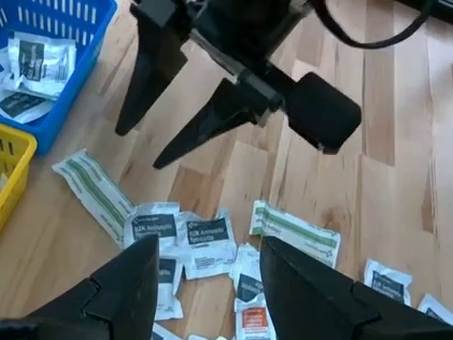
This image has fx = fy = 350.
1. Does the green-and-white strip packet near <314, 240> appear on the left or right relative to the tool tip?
right
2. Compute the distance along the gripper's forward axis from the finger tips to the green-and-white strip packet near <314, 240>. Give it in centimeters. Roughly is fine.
about 18 cm
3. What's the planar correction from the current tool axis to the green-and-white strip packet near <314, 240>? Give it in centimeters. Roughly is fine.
11 cm right, 9 cm down
